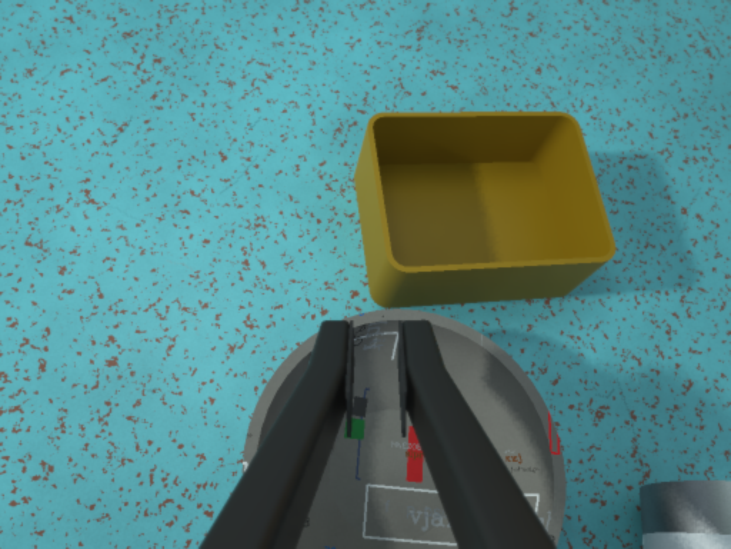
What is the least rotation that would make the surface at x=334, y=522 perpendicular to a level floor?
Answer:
56 degrees
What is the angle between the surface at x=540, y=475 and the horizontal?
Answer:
63 degrees
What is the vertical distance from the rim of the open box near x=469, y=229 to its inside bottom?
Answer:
3 centimeters
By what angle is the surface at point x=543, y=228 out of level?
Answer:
0 degrees
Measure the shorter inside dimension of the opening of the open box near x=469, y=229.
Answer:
6 centimeters
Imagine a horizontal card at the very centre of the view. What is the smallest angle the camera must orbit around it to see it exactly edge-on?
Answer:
65 degrees
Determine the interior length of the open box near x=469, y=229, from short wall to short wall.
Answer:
8 centimeters
